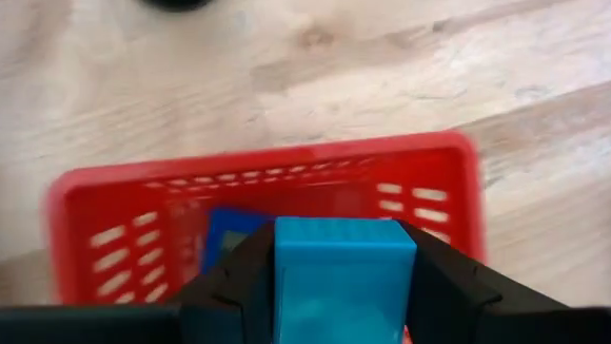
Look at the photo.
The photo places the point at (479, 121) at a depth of 6.1 inches.
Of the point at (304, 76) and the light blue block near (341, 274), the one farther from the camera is the point at (304, 76).
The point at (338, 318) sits 3.2 inches from the camera.
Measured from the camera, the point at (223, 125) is 5.6 inches away.
